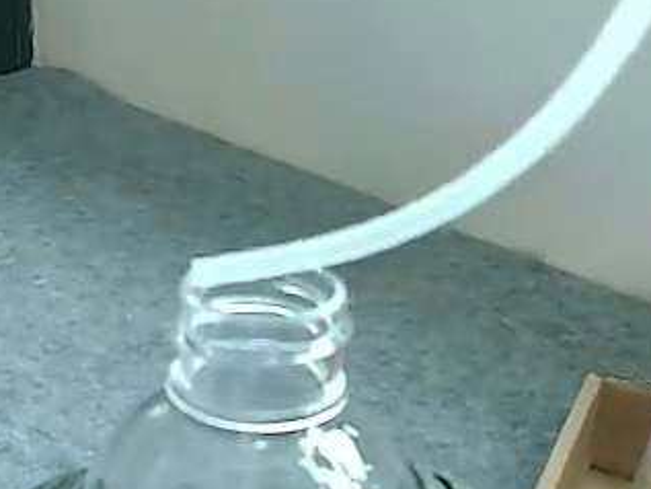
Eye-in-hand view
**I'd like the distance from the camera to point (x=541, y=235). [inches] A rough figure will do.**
21 inches

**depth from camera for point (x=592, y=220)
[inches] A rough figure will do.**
20 inches

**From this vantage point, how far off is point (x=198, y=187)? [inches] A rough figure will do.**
23 inches

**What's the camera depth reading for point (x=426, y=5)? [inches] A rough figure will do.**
21 inches

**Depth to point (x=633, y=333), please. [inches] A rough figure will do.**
18 inches

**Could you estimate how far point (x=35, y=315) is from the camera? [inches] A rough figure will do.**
17 inches

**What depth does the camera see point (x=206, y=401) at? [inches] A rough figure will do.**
4 inches

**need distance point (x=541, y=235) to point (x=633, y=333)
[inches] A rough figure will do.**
3 inches

